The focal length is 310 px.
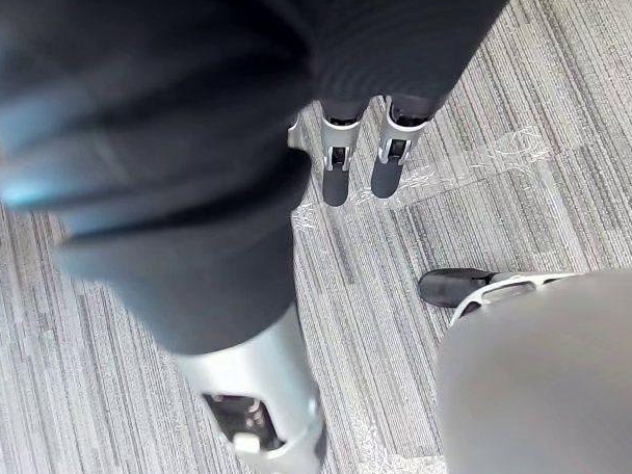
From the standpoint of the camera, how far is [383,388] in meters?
0.594

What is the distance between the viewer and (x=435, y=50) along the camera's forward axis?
0.077 metres

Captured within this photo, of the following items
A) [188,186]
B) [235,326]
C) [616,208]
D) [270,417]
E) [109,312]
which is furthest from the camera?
[109,312]

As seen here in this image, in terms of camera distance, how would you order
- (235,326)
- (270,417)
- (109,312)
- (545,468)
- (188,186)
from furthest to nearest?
(109,312)
(545,468)
(270,417)
(235,326)
(188,186)

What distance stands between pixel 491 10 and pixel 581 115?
0.657 m

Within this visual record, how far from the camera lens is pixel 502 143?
0.581m

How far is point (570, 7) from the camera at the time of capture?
574mm

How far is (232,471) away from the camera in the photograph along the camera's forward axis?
658mm

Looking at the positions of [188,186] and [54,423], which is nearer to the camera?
[188,186]

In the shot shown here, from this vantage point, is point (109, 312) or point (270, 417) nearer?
point (270, 417)

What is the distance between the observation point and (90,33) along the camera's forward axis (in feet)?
0.113

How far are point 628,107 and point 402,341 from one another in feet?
1.781

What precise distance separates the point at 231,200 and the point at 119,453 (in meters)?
1.046

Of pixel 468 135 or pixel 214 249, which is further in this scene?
pixel 468 135

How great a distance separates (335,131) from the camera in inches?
6.25

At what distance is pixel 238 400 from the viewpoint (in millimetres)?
85

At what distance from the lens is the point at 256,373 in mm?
81

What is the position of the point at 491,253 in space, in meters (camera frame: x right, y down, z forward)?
(0.307, 0.029, 0.570)

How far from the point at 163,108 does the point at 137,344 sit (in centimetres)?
87.2

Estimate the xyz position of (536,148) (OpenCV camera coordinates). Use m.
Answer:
(0.380, -0.153, 0.570)

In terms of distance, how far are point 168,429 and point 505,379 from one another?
0.823m

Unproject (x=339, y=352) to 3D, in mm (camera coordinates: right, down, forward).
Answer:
(46, 231, 621)

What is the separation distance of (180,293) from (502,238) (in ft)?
2.032
